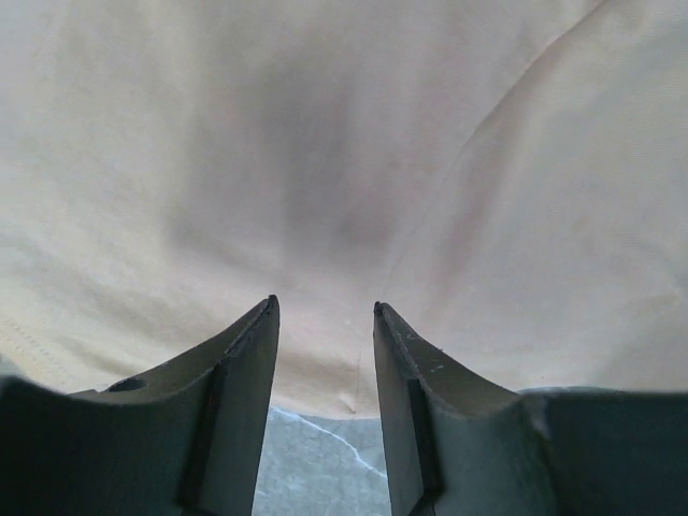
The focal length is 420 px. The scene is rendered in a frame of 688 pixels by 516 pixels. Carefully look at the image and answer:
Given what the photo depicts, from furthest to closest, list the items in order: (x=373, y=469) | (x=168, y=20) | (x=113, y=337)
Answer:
(x=373, y=469) > (x=113, y=337) > (x=168, y=20)

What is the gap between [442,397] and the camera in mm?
69

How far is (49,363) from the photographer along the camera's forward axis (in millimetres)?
210

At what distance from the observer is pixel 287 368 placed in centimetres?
21.5

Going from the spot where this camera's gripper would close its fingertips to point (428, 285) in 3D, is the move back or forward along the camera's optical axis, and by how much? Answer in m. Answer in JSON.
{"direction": "forward", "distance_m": 0.044}

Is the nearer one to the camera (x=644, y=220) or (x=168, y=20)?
(x=168, y=20)

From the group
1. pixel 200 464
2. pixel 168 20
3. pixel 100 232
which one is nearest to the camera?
pixel 200 464

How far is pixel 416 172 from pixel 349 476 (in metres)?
0.19

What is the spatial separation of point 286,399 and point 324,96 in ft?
0.51

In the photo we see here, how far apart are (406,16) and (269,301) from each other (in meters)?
0.11

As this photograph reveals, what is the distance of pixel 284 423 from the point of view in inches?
9.21

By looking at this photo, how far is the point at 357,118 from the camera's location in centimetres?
15.7

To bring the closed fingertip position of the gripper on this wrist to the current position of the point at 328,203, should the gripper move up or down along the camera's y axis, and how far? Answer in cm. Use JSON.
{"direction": "up", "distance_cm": 4.1}

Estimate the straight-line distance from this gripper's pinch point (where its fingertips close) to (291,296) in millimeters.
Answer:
48

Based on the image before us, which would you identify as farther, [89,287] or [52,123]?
[89,287]

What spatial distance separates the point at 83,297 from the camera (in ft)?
0.63

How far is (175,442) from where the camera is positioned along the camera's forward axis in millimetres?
61

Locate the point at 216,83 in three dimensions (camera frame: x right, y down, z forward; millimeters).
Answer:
(-45, -63, 150)

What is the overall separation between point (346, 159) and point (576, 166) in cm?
9.3

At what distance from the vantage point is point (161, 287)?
190 mm

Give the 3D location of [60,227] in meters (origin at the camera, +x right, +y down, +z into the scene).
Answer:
(-0.118, -0.014, 0.175)

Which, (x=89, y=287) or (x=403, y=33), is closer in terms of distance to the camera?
(x=403, y=33)

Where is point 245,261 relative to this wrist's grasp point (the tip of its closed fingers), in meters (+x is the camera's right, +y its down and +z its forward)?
(-0.036, -0.017, 0.035)

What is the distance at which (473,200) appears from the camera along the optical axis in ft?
0.57

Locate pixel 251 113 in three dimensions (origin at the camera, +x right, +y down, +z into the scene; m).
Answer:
(-0.034, -0.054, 0.155)

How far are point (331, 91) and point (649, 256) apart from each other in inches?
6.28

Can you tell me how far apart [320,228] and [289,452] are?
145mm
